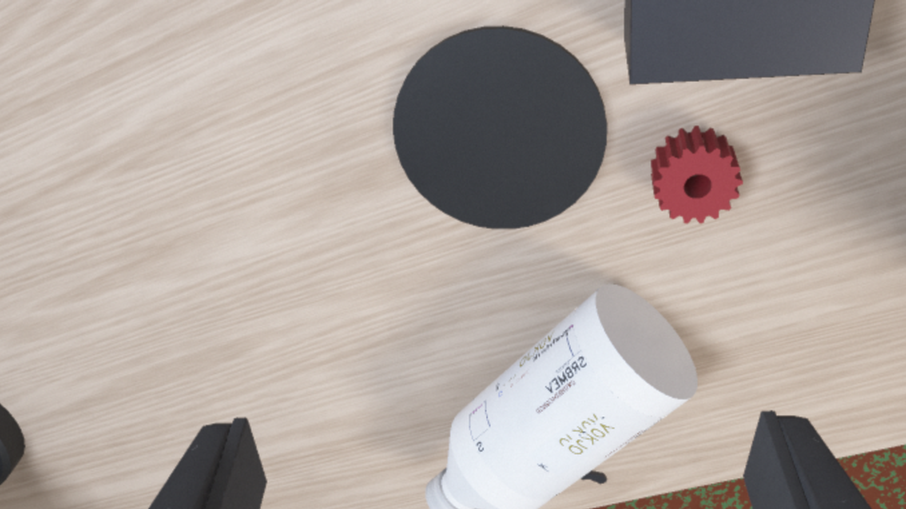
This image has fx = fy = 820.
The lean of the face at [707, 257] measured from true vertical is 90°.
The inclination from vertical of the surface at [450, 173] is 90°.
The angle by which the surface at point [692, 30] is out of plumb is 90°.
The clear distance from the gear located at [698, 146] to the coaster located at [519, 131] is 21 mm.
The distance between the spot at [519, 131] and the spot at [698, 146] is 77 mm.
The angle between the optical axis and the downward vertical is 34°.
